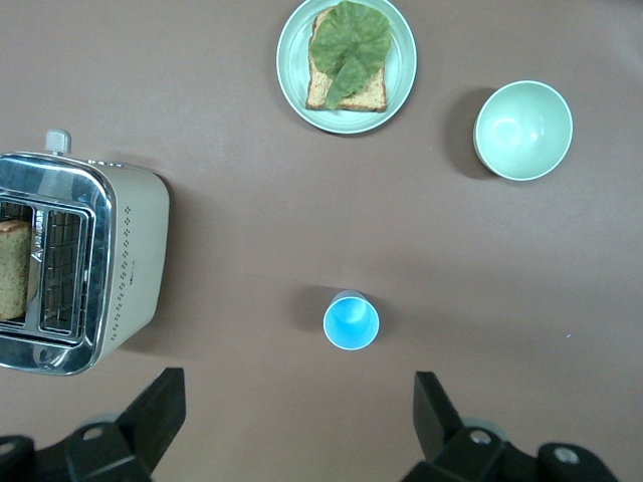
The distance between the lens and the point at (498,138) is 58 cm.
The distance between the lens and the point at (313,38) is 55 cm.
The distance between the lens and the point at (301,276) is 62 cm.
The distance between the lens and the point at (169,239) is 61 cm.
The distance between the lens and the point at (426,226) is 61 cm.
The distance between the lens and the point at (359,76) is 54 cm.
